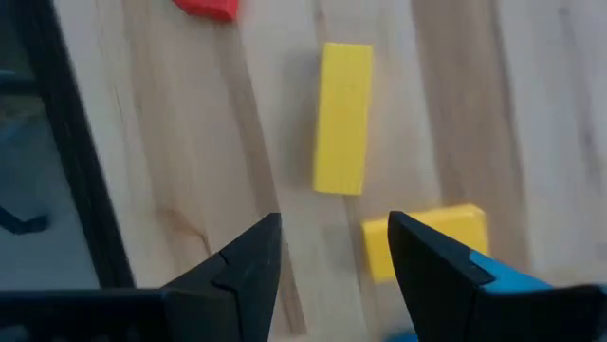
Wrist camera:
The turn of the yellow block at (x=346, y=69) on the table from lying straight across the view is 86 deg.
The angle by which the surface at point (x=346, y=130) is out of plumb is 89 deg.
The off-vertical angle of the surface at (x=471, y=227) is 80 deg.
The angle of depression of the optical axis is 82 deg.
